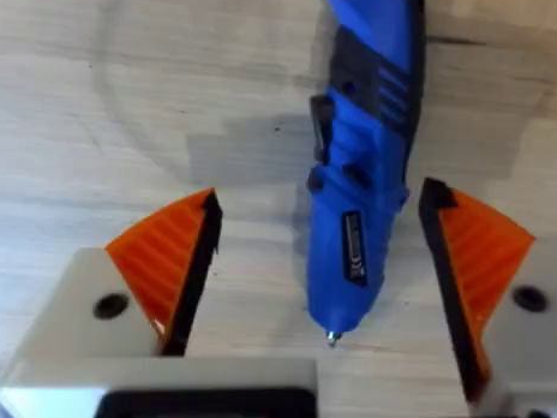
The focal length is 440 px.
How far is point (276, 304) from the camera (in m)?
0.306
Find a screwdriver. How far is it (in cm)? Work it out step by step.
Location: (363, 155)
Endpoints: (316, 160), (406, 168)
Size in pixels = sqrt((406 - 316)**2 + (168 - 160)**2) = 90 px
Real size ~ 4.6 cm
Distance = focal length * real size / size in pixels = 440 * 4.6 / 90 = 22.5 cm
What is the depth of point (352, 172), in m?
0.218
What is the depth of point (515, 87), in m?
0.244
